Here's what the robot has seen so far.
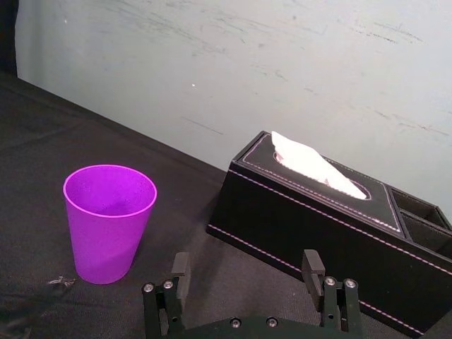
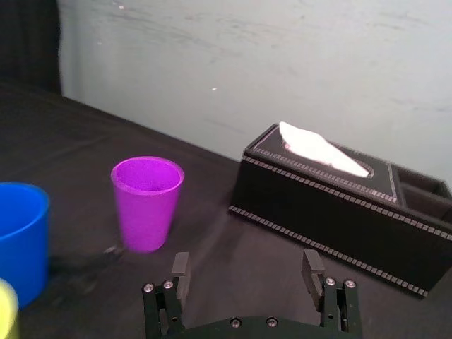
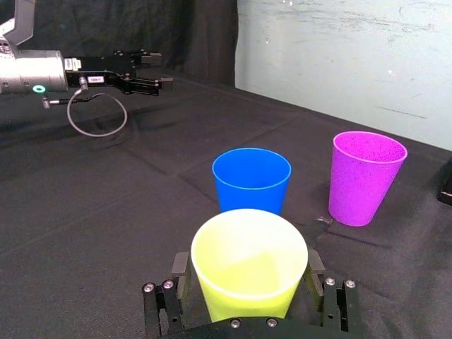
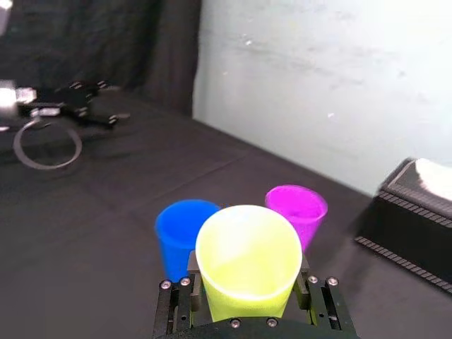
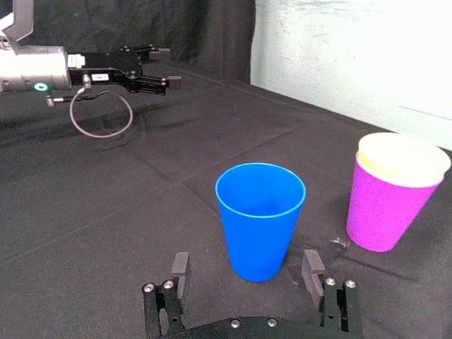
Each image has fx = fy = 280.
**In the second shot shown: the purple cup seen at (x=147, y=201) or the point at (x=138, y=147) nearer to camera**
purple cup seen at (x=147, y=201)

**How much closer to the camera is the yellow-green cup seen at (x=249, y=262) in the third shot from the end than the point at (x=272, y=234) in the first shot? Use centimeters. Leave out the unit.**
9.8

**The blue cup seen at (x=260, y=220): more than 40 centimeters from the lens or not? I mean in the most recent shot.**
no

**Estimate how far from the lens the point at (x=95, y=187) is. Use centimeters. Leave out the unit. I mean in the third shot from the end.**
34.3

